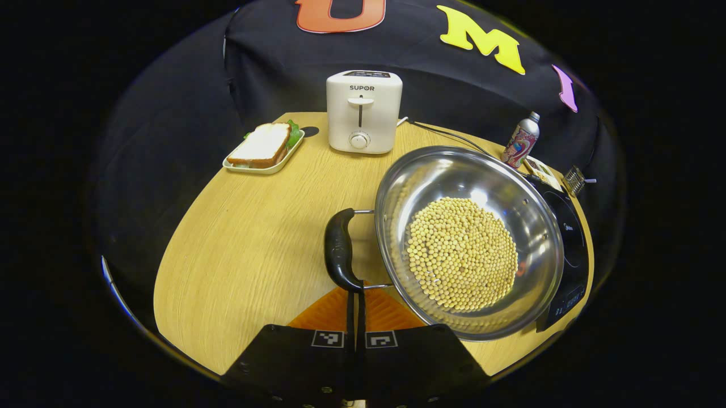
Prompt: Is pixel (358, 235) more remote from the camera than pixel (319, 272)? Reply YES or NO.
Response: YES.

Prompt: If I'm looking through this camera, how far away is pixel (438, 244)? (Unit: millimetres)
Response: 202 millimetres.

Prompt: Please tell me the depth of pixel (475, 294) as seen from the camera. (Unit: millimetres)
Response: 158 millimetres.

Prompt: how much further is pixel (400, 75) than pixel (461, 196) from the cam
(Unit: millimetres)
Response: 147 millimetres.

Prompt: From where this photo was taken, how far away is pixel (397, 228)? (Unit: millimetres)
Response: 204 millimetres.

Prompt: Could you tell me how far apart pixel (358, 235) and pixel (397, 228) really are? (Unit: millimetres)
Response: 47 millimetres.

